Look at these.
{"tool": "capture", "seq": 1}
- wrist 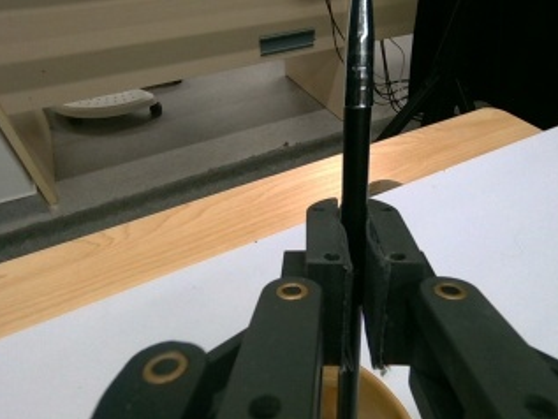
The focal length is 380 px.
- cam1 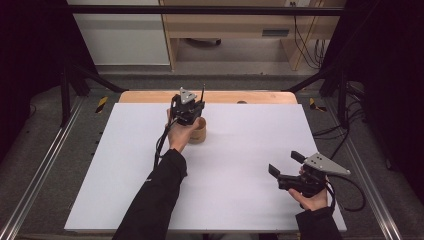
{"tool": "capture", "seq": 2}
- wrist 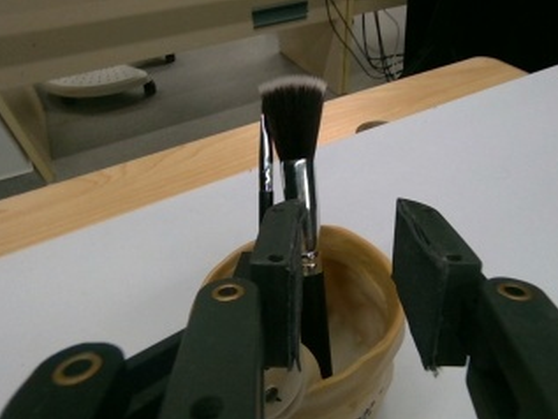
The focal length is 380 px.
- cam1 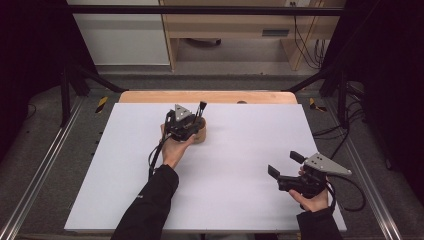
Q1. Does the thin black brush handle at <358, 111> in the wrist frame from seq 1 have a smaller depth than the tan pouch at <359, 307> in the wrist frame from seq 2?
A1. Yep.

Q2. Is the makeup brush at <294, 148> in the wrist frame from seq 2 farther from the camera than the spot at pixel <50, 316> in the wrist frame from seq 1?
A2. Nope.

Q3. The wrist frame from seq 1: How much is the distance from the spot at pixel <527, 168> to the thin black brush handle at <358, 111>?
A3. 14.0 inches.

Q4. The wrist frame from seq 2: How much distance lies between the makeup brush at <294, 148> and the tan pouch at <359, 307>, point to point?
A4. 3.1 inches.

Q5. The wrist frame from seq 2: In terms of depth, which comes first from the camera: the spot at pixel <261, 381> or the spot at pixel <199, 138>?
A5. The spot at pixel <261, 381>.

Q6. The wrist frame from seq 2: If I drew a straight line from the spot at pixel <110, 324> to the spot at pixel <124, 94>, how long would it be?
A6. 69.1 inches.

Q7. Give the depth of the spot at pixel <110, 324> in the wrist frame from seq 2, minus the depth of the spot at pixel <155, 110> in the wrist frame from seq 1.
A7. -59.8 inches.

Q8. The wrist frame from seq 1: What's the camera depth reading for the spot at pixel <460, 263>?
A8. 11.0 inches.

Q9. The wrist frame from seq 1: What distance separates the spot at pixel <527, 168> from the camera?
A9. 14.2 inches.

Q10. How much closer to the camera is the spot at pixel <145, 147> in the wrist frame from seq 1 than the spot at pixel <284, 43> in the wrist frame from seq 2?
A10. 14.3 inches.

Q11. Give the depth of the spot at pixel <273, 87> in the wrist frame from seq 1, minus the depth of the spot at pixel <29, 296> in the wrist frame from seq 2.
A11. 67.1 inches.

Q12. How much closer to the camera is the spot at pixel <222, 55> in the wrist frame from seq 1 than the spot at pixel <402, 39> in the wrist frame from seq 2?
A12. 17.1 inches.

